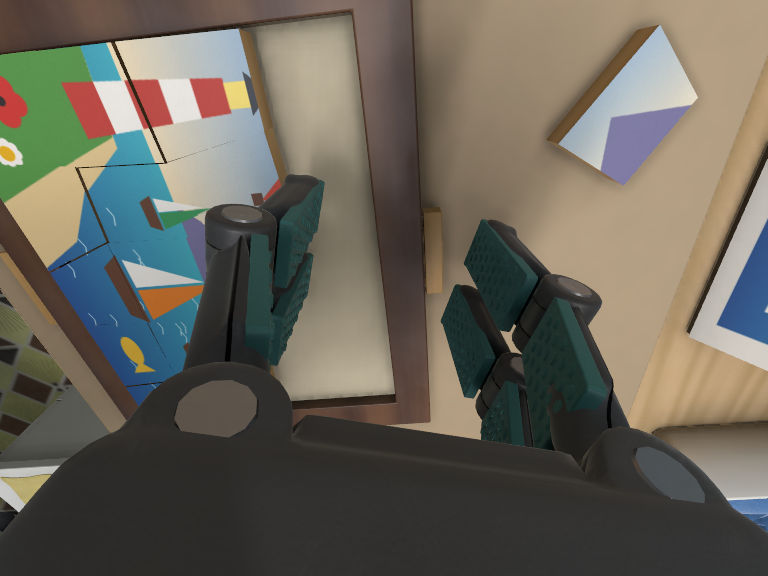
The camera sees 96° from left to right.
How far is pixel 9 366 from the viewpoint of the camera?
1363 millimetres

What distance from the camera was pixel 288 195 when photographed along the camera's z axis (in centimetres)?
10.1

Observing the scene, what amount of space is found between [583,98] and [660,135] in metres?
0.04

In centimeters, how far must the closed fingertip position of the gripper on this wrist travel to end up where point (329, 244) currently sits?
7.5

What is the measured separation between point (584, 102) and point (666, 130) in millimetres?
38

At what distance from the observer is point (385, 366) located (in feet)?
0.79

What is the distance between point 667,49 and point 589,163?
4.7cm

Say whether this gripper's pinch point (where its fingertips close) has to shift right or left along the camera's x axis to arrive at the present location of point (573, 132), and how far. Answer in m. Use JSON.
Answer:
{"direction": "right", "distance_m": 0.082}

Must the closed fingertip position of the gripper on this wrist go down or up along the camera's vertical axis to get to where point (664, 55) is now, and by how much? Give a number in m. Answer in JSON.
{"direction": "up", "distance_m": 0.090}

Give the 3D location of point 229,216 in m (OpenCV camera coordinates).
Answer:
(-0.035, -0.016, 0.078)

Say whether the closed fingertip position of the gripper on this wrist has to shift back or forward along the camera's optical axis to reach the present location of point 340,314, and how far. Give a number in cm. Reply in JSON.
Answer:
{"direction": "forward", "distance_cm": 8.9}

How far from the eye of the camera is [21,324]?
125.9 centimetres

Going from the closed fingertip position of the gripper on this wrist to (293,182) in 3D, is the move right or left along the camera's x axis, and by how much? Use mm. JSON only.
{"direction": "left", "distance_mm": 32}

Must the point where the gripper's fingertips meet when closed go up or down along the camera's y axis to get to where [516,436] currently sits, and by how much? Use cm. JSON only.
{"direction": "down", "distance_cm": 4.1}

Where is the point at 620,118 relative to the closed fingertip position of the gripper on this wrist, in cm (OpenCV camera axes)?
(10.1, -7.0, 2.2)

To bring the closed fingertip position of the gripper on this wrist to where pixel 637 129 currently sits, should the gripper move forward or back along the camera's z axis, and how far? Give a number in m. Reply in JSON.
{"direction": "forward", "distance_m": 0.025}

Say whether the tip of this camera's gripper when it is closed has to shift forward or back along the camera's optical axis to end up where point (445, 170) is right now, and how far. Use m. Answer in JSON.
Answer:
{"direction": "forward", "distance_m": 0.049}

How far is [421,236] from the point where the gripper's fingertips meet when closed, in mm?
60

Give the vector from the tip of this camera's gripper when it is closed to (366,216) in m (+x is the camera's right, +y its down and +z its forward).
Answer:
(-0.012, -0.034, 0.057)

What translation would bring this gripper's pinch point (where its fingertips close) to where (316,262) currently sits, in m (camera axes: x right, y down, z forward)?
(-0.041, -0.011, 0.071)
